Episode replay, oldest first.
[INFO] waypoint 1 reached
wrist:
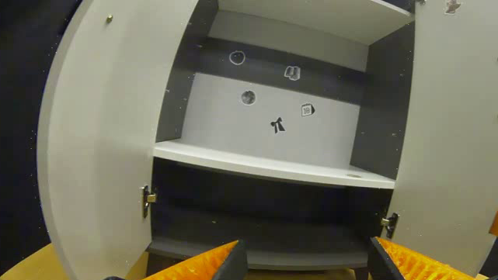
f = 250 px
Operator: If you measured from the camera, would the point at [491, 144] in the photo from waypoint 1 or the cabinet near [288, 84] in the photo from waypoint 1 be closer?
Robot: point at [491, 144] in the photo from waypoint 1
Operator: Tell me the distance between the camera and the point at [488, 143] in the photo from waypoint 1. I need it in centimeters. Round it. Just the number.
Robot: 21
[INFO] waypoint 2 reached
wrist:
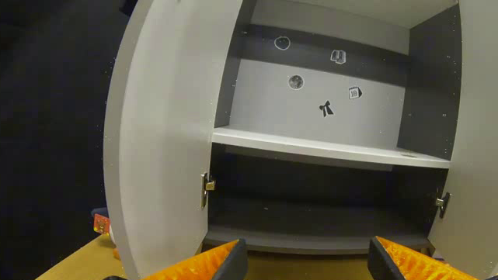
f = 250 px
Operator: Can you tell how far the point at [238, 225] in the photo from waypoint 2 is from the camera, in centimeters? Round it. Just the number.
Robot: 46
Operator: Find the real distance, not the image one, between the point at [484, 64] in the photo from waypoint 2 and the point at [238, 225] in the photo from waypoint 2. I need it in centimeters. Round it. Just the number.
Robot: 58
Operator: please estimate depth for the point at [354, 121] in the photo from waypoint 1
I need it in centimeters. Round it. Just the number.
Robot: 66
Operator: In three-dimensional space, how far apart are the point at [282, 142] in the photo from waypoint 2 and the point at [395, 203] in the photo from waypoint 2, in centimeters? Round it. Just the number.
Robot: 42
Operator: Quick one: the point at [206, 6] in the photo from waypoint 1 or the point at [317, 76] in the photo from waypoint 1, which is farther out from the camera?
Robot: point at [317, 76] in the photo from waypoint 1
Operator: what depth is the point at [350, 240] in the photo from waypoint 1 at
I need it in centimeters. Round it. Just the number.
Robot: 53
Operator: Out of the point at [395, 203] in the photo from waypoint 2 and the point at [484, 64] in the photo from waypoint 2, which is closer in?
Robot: point at [484, 64] in the photo from waypoint 2
